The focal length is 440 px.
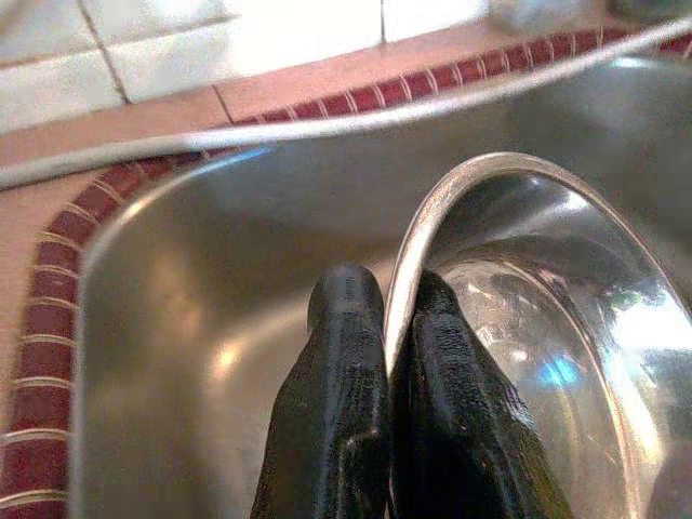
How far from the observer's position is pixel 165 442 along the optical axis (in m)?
0.20

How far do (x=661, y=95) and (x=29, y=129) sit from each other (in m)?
0.41

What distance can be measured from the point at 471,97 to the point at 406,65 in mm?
56

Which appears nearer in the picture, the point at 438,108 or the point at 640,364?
the point at 640,364

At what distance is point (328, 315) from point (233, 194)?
0.20 meters

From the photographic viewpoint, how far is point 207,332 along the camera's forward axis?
27.5cm

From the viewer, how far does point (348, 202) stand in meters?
0.30

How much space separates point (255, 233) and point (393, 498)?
0.746 ft

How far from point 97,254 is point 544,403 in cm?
19.9

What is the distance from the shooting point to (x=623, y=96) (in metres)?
0.31

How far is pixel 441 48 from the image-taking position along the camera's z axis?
0.31m

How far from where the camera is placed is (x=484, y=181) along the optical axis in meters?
0.12

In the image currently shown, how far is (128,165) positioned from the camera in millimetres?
233

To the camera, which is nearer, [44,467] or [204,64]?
[44,467]

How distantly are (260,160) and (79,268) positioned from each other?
11.0 centimetres

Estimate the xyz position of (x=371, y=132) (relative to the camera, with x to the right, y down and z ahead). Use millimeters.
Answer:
(14, -76, 268)

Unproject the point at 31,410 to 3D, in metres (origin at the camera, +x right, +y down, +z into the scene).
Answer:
(-0.101, 0.049, 0.139)

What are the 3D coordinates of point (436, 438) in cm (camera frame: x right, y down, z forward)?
(1.2, 2.5, 6.1)

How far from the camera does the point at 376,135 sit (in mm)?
272

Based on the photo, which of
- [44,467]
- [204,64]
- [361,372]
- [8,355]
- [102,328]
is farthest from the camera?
[204,64]

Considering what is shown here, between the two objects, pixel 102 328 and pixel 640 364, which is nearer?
pixel 640 364

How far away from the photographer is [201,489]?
0.22 m

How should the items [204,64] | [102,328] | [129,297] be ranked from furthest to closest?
1. [204,64]
2. [129,297]
3. [102,328]
